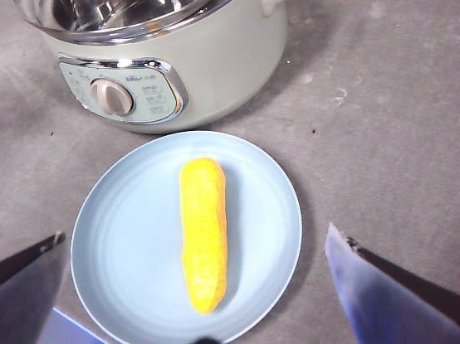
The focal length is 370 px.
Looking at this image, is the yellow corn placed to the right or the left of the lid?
right

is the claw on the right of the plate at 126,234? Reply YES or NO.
YES.

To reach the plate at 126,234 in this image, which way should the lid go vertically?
down

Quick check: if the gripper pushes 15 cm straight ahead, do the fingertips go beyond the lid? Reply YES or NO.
NO.

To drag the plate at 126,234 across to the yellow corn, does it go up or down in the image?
up

